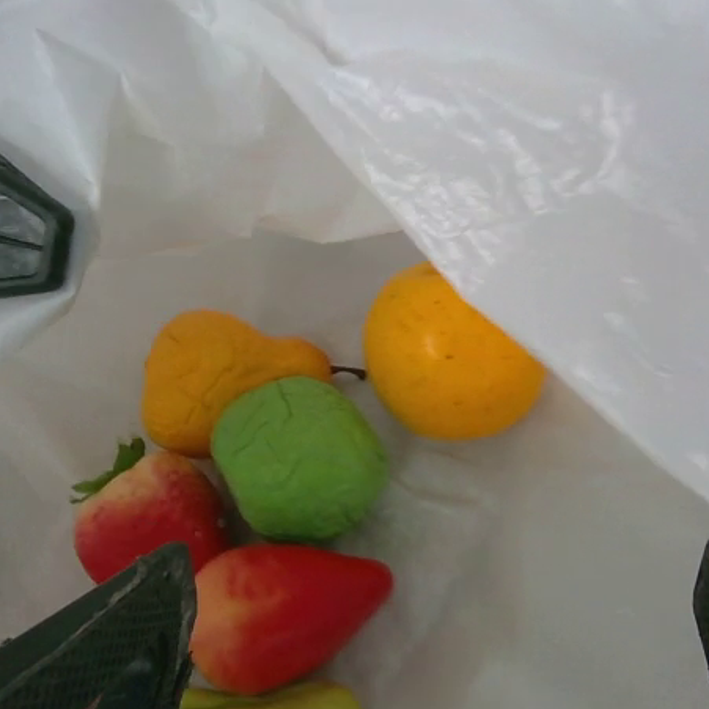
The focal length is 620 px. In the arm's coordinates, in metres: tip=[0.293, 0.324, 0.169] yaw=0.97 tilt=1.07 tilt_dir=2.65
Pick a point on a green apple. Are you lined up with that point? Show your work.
Green apple: at (299, 458)
Spot straight below the gripper: (533, 689)
Offset right in the image ≈ -0.074 m
Offset up in the image ≈ 0.071 m
Image right, in the arm's axes = (cos(yaw), sin(yaw)) = (cos(0.97), sin(0.97)) = (0.565, 0.825)
Image up, in the arm's axes = (-sin(yaw), cos(yaw)) = (-0.825, 0.565)
Move = offset right × image right + offset up × image up = -0.074 × (0.565, 0.825) + 0.071 × (-0.825, 0.565) = (-0.100, -0.021) m
Target = tip + move = (0.293, 0.324) + (-0.100, -0.021) = (0.193, 0.303) m
Distance to move = √((-0.100)² + (-0.021)²) = 0.102 m
Lined up (within 0.02 m)? 0.102 ≥ 0.02, so no
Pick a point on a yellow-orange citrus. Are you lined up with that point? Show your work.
Yellow-orange citrus: at (447, 357)
Spot straight below the gripper: (533, 689)
Offset right in the image ≈ -0.017 m
Offset up in the image ≈ 0.102 m
Image right, in the arm's axes = (cos(yaw), sin(yaw)) = (cos(0.97), sin(0.97)) = (0.565, 0.825)
Image up, in the arm's axes = (-sin(yaw), cos(yaw)) = (-0.825, 0.565)
Move = offset right × image right + offset up × image up = -0.017 × (0.565, 0.825) + 0.102 × (-0.825, 0.565) = (-0.094, 0.044) m
Target = tip + move = (0.293, 0.324) + (-0.094, 0.044) = (0.199, 0.368) m
Distance to move = √((-0.094)² + 0.044²) = 0.104 m
Lined up (within 0.02 m)? 0.104 ≥ 0.02, so no
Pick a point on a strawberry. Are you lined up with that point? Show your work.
Strawberry: at (288, 609)
Spot straight below the gripper: (533, 689)
Offset right in the image ≈ -0.075 m
Offset up in the image ≈ 0.020 m
Image right, in the arm's axes = (cos(yaw), sin(yaw)) = (cos(0.97), sin(0.97)) = (0.565, 0.825)
Image up, in the arm's axes = (-sin(yaw), cos(yaw)) = (-0.825, 0.565)
Move = offset right × image right + offset up × image up = -0.075 × (0.565, 0.825) + 0.020 × (-0.825, 0.565) = (-0.059, -0.051) m
Target = tip + move = (0.293, 0.324) + (-0.059, -0.051) = (0.234, 0.273) m
Distance to move = √((-0.059)² + (-0.051)²) = 0.078 m
Lined up (within 0.02 m)? 0.078 ≥ 0.02, so no
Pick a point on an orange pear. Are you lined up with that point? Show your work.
Orange pear: at (216, 378)
Spot straight below the gripper: (533, 689)
Offset right in the image ≈ -0.117 m
Offset up in the image ≈ 0.111 m
Image right, in the arm's axes = (cos(yaw), sin(yaw)) = (cos(0.97), sin(0.97)) = (0.565, 0.825)
Image up, in the arm's axes = (-sin(yaw), cos(yaw)) = (-0.825, 0.565)
Move = offset right × image right + offset up × image up = -0.117 × (0.565, 0.825) + 0.111 × (-0.825, 0.565) = (-0.158, -0.034) m
Target = tip + move = (0.293, 0.324) + (-0.158, -0.034) = (0.135, 0.290) m
Distance to move = √((-0.158)² + (-0.034)²) = 0.162 m
Lined up (within 0.02 m)? 0.162 ≥ 0.02, so no
